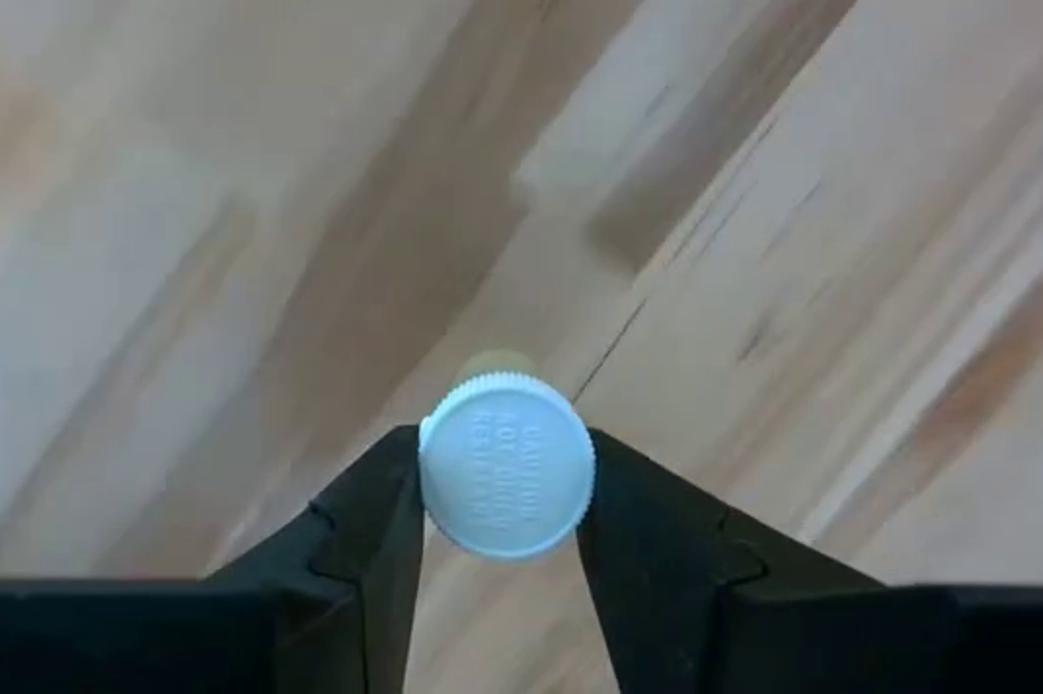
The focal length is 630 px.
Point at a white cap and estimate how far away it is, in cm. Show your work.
Location: (505, 466)
Endpoints: (439, 401), (572, 534)
Span in pixels = sqrt((572 - 439)**2 + (534 - 401)**2) = 188 px
True span ~ 2.7 cm
Distance from the camera = focal length * true span / span in pixels = 630 * 2.7 / 188 = 9.0 cm
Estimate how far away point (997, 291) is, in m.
0.175
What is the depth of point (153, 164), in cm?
16.8
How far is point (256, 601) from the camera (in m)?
0.034
